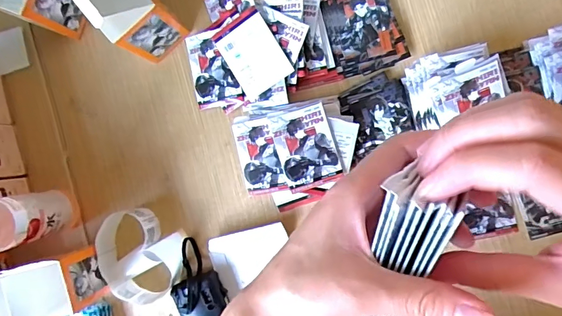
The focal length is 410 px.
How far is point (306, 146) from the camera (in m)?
0.54
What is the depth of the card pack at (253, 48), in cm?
56.4
